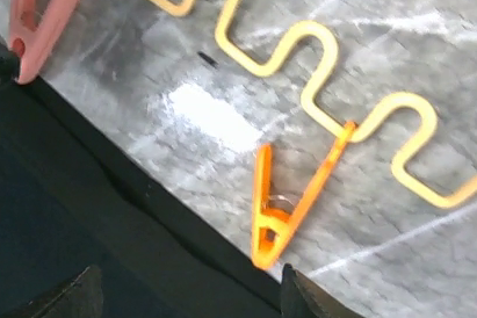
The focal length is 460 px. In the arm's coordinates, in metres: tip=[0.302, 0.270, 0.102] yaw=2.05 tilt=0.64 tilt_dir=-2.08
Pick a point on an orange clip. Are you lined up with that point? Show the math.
Orange clip: at (277, 223)
Going straight down, the gripper lands at: (254, 210)
Offset right in the picture ~ 0.011 m
Offset up in the picture ~ -0.005 m
Picture right, in the arm's axes = (cos(yaw), sin(yaw)) = (cos(2.05), sin(2.05)) = (-0.461, 0.887)
Picture up, in the arm's axes = (-sin(yaw), cos(yaw)) = (-0.887, -0.461)
Move = offset right * picture right + offset up * picture up = 0.011 * (-0.461, 0.887) + (-0.005) * (-0.887, -0.461) = (-0.001, 0.012) m
New position = tip + move = (0.302, 0.270) + (-0.001, 0.012) = (0.301, 0.282) m
Length of the move = sqrt((-0.001)**2 + 0.012**2) = 0.012 m
Lined up (within 0.02 m)? 0.012 < 0.02, so yes
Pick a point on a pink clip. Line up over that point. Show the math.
Pink clip: at (31, 41)
Going straight down, the gripper lands at: (254, 210)
Offset right in the picture ~ -0.116 m
Offset up in the picture ~ 0.076 m
Picture right, in the arm's axes = (cos(yaw), sin(yaw)) = (cos(2.05), sin(2.05)) = (-0.461, 0.887)
Picture up, in the arm's axes = (-sin(yaw), cos(yaw)) = (-0.887, -0.461)
Move = offset right * picture right + offset up * picture up = -0.116 * (-0.461, 0.887) + 0.076 * (-0.887, -0.461) = (-0.014, -0.138) m
New position = tip + move = (0.302, 0.270) + (-0.014, -0.138) = (0.288, 0.132) m
Length of the move = sqrt((-0.014)**2 + (-0.138)**2) = 0.139 m
Lined up before the move (within 0.02 m)? 0.139 >= 0.02, so no
